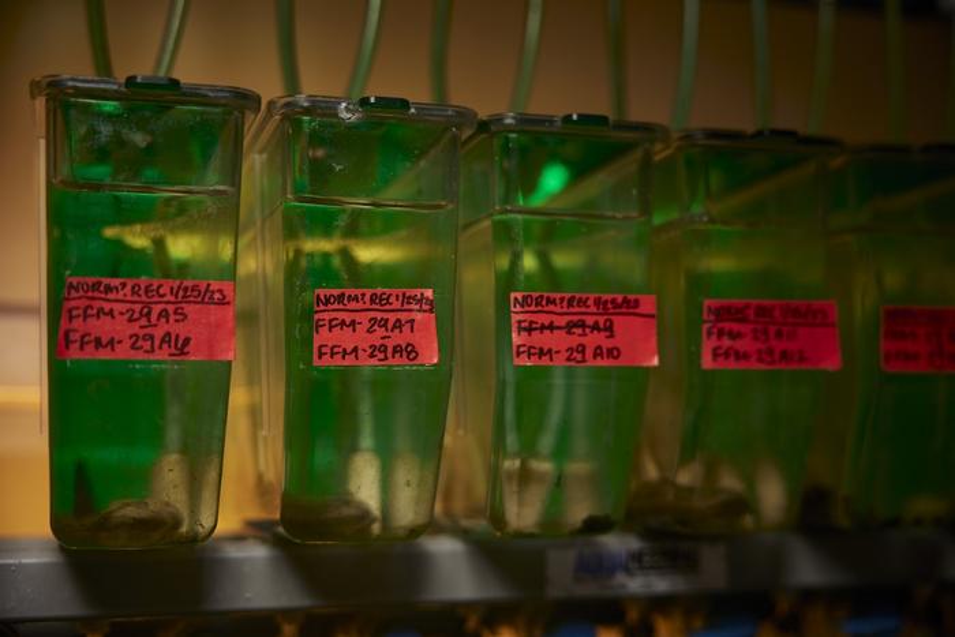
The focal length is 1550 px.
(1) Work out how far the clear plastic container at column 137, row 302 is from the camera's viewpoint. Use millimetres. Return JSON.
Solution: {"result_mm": 496}
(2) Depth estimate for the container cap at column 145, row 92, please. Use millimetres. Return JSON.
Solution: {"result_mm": 499}
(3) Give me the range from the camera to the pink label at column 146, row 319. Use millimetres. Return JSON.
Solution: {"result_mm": 496}
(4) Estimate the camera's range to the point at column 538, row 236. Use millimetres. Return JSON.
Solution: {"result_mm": 533}
